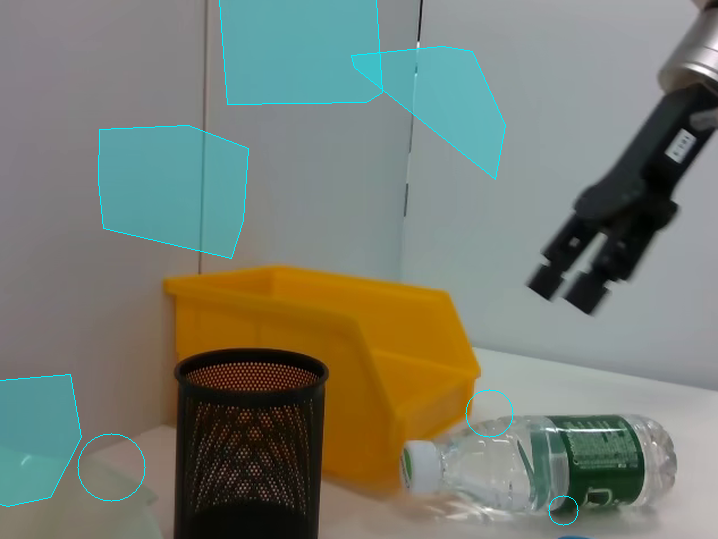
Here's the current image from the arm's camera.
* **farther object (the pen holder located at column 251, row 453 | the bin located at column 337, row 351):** bin
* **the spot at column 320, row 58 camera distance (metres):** 0.694
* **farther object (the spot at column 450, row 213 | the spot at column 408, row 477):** spot at column 450, row 213
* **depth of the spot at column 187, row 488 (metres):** 0.356
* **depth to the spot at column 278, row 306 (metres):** 0.480
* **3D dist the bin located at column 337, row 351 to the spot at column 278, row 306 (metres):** 0.055
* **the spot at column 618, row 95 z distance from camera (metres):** 0.786
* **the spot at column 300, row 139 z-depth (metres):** 0.682
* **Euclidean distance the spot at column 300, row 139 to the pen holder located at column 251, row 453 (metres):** 0.403
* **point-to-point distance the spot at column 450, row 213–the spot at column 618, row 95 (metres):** 0.236
